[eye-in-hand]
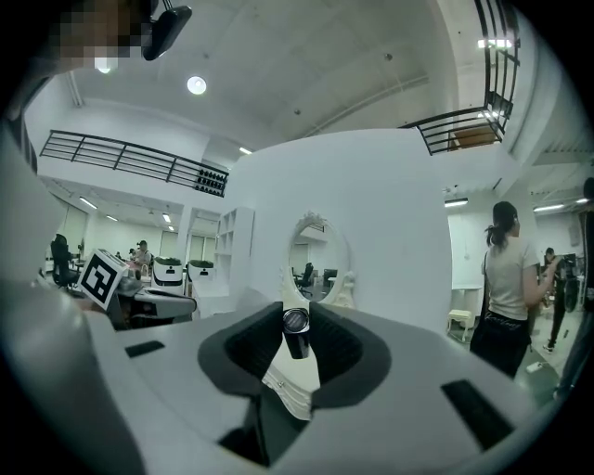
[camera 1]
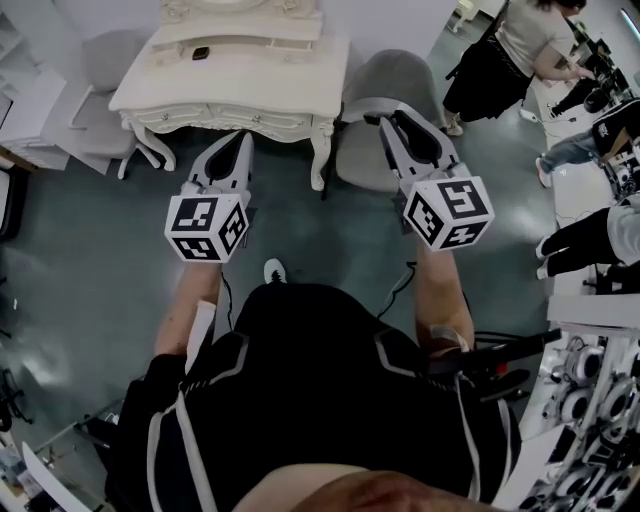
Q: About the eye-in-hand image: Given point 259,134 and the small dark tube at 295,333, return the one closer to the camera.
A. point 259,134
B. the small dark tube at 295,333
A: B. the small dark tube at 295,333
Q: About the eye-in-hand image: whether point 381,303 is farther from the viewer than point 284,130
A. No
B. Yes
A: A. No
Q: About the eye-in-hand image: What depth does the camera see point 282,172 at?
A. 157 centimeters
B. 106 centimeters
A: A. 157 centimeters
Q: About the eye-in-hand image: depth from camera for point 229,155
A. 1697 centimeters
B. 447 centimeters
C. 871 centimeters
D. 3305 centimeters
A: B. 447 centimeters
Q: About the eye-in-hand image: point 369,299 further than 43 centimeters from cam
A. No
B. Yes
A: B. Yes
